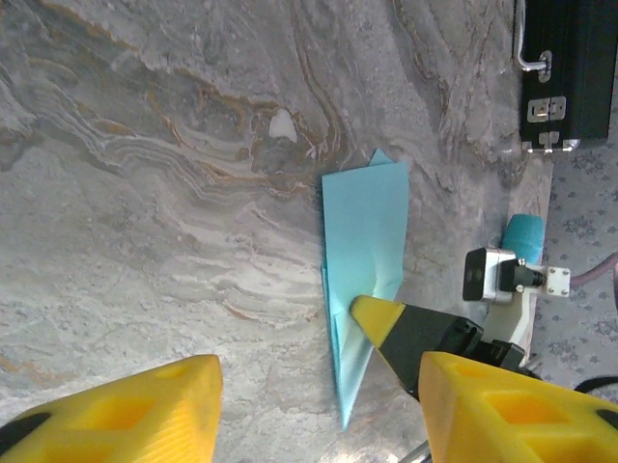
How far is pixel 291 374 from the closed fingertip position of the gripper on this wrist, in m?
0.172

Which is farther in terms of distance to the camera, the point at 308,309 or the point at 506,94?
the point at 506,94

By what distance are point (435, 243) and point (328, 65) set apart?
0.675ft

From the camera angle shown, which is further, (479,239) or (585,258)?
(585,258)

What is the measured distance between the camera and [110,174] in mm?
162

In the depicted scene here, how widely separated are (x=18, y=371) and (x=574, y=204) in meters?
0.775

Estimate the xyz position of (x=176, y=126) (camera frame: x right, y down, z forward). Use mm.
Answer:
(-66, -50, 180)

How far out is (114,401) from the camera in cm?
7.1

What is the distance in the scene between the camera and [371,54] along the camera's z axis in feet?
0.898

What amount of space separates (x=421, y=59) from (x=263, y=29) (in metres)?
0.167

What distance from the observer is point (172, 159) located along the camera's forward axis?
18.1 centimetres

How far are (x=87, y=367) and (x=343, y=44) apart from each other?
237mm

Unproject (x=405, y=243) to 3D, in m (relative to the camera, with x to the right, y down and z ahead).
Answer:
(0.080, 0.010, 0.333)

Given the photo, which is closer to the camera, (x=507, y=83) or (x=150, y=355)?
(x=150, y=355)

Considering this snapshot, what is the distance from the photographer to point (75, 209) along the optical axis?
0.155 meters

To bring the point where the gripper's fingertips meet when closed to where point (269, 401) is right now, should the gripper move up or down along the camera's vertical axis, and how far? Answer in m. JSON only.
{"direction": "down", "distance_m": 0.074}

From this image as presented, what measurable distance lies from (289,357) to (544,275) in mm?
185

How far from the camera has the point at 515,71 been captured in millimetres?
466

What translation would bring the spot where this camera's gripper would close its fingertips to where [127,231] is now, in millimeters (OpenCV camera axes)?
(-85, -35, 77)

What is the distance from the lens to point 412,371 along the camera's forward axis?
246 millimetres

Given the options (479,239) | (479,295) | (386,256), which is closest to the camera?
(479,295)

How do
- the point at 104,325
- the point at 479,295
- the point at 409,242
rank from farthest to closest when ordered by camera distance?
the point at 409,242 > the point at 479,295 > the point at 104,325

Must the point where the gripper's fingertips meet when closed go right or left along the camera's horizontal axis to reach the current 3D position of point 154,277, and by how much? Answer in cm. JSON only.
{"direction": "left", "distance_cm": 7.8}

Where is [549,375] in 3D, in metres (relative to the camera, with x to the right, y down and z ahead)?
(0.443, 0.270, 0.703)

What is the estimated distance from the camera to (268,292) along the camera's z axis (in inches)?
9.12

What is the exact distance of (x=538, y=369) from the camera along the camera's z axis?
0.715 m

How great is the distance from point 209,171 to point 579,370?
764 mm
